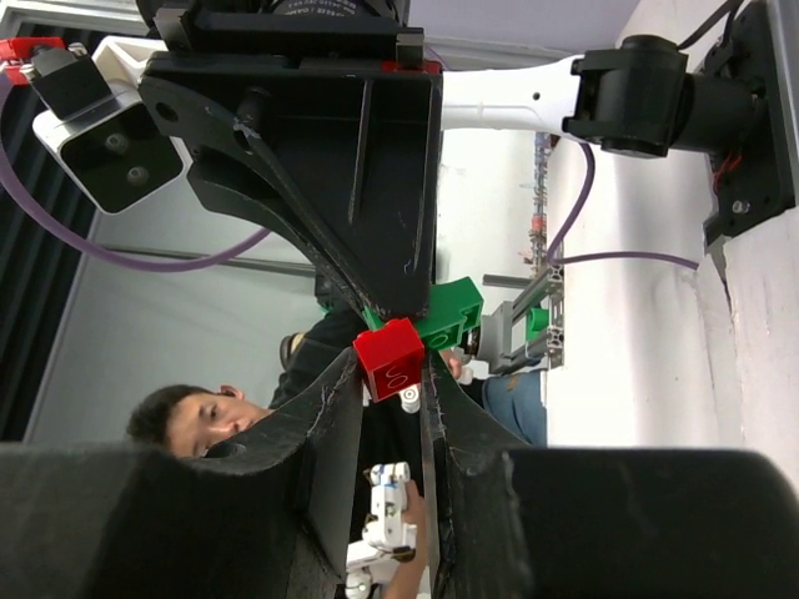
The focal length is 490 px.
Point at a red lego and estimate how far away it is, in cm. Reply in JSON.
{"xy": [390, 352], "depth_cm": 12.4}
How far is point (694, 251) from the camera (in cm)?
49.4
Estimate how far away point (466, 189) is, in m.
2.471
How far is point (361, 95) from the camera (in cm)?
15.9
